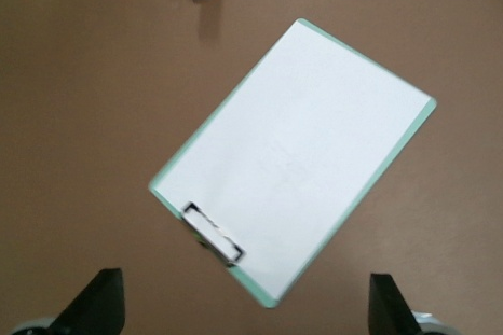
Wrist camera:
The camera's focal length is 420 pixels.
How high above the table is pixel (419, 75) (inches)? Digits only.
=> 0.0
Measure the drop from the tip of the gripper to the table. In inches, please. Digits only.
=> 12.5
